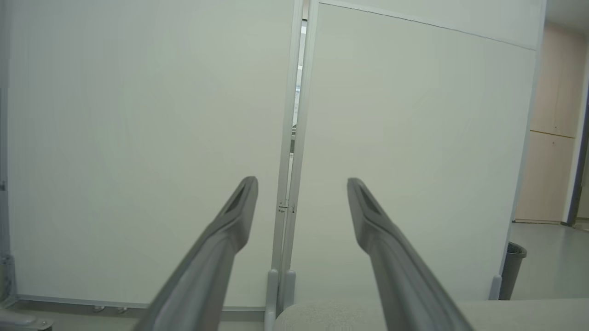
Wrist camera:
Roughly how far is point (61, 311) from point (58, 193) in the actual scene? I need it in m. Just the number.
0.472
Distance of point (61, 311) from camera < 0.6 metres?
No.
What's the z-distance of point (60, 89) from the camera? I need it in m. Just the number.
0.724
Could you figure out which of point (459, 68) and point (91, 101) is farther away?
point (459, 68)
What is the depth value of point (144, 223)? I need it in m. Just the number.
0.794
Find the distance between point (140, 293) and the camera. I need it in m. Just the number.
0.808
